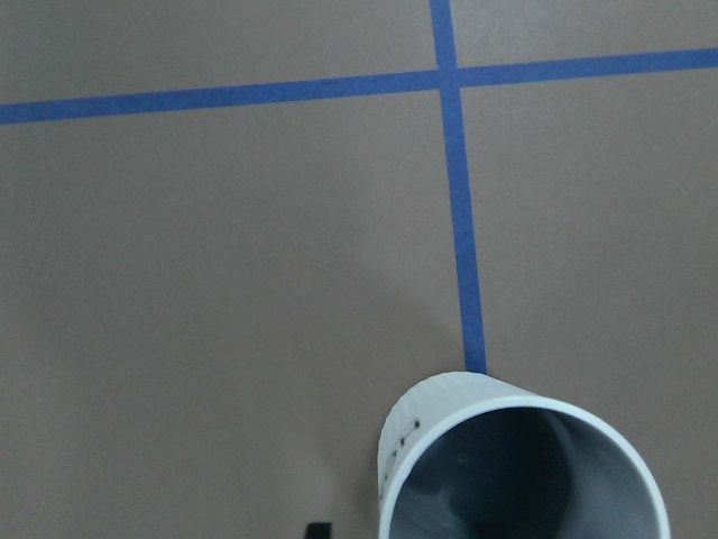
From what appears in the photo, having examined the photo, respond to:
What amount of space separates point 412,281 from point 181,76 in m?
0.150

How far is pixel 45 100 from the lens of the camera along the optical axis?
25.2 cm

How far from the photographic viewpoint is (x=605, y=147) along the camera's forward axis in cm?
25.2

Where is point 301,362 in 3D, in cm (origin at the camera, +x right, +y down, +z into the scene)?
(-2.8, 4.4, 24.4)

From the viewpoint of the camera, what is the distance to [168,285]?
0.246 m

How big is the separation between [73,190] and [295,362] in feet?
0.443

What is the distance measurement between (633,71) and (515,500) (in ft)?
0.698

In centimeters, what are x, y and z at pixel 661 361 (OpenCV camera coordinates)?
(14.2, 4.4, 24.5)

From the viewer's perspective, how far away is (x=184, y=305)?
24.5 centimetres

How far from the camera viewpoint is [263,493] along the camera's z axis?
9.42 inches

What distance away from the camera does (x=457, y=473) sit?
236 mm

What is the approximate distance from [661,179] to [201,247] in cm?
22.4

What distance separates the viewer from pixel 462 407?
0.586ft

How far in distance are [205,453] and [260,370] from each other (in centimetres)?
4.5

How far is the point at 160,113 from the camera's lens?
0.828 ft

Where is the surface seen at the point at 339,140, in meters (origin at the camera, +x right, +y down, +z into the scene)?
(-0.010, -0.062, 0.252)

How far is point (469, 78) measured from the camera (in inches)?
10.03

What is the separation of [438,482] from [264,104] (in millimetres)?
196
